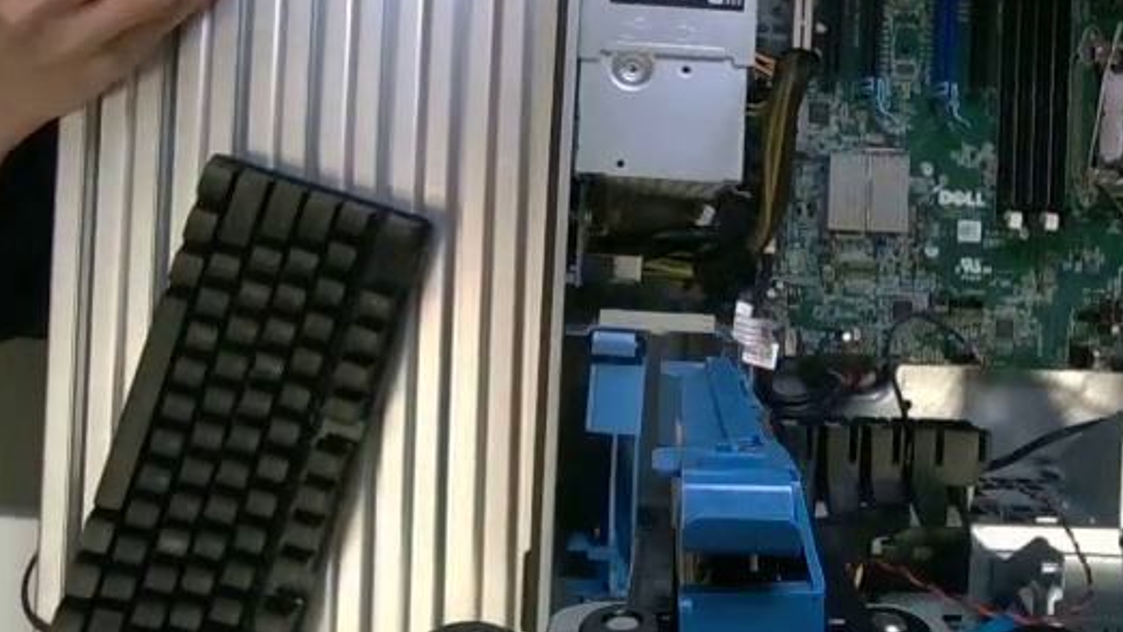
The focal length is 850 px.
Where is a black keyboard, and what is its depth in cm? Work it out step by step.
Position in the image: (218, 433)
Edges: (115, 441), (339, 511)
Span in pixels = √((339 - 115)² + (511 - 441)²) = 235 px
Physical span ≈ 12.1 cm
Depth = focal length × physical span / span in pixels = 850 × 12.1 / 235 = 43.8 cm
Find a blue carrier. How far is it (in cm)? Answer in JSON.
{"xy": [732, 544], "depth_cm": 11.2}
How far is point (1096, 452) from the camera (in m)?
0.419
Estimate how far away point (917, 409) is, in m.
0.475
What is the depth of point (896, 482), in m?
0.415
